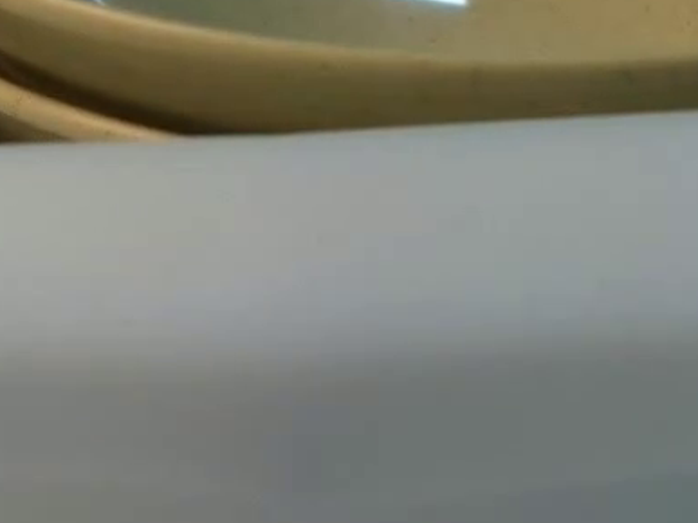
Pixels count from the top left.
Q1. Pick the nearer of the spot at pixel (367, 105) and the spot at pixel (540, 146).
A: the spot at pixel (367, 105)
B: the spot at pixel (540, 146)
A1. B

Q2. What depth does the camera see the spot at pixel (478, 401) at?
A: 13.0 cm
B: 23.5 cm
C: 42.6 cm
A2. A

Q3. Estimate how far from the lens the spot at pixel (229, 109) is.
A: 19.8 cm
B: 94.3 cm
C: 43.2 cm
D: 9.1 cm
A3. A

Q4. What is the distance between the camera and the spot at pixel (552, 327)?
A: 27.5 cm
B: 12.8 cm
A4. B

Q5. What's the z-distance of the spot at pixel (693, 376) from the camera?
A: 12.8 cm
B: 7.5 cm
C: 36.8 cm
D: 21.7 cm
A5. A

